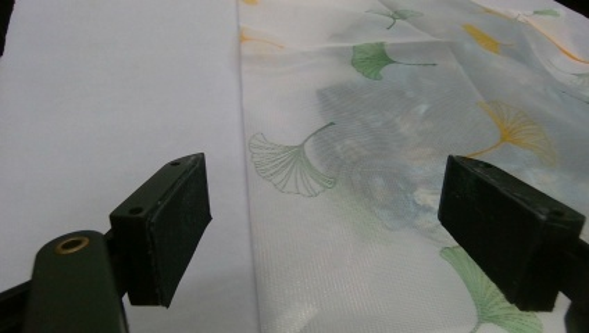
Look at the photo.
Operator: depth of the bag at pixel <389, 151>
In millimeters, please.
Robot: 193
Operator: need distance pixel <29, 164> to the bag at pixel <389, 151>
In millimeters, please.
Robot: 207
Operator: the depth at pixel <102, 22> in millimeters?
Robot: 250
Operator: Need depth of pixel <29, 164> from the camera. In millimeters, please.
Robot: 162
Operator: ok so pixel <249, 68> and pixel <320, 254>, which one is further away from the camera in this shot
Robot: pixel <249, 68>
